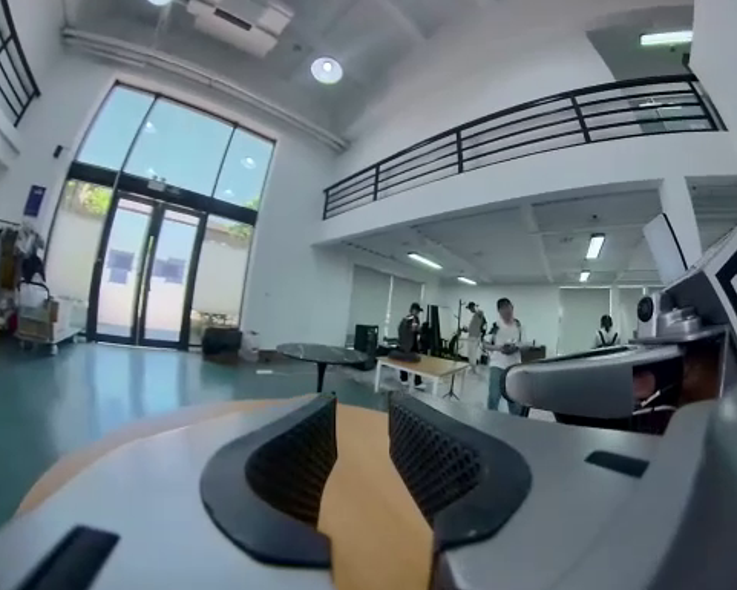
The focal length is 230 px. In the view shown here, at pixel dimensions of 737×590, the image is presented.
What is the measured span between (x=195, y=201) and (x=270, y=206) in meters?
1.27

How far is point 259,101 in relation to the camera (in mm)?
3069

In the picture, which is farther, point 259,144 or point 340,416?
point 259,144

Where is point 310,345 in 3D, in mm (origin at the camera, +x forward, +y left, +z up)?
(2019, 516, -455)

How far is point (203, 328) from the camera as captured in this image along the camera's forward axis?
3.29 metres

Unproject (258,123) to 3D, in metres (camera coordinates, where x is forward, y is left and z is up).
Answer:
(3.359, 1.998, 3.119)

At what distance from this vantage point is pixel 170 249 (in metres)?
2.88

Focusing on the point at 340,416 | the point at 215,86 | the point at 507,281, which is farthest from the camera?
the point at 507,281

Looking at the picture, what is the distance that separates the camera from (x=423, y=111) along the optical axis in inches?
115.40

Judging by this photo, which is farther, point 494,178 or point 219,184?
point 219,184

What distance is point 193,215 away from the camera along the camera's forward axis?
3.08 metres

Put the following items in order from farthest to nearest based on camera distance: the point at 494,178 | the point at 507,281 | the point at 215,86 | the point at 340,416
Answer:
the point at 507,281
the point at 215,86
the point at 494,178
the point at 340,416

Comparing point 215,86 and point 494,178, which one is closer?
point 494,178

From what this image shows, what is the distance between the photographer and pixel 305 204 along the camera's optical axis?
421.4 centimetres

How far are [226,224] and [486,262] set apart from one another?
5.07 meters

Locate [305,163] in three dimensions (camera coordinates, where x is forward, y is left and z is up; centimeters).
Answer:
(413.1, 124.4, 262.6)

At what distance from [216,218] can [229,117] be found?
1920mm

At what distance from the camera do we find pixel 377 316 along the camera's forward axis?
5.71 meters

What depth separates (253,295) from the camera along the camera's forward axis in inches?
143.93

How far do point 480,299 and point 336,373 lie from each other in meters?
4.04

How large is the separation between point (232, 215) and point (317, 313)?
240.6 cm

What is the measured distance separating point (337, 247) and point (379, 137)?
231.1cm

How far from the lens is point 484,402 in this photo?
3257 millimetres
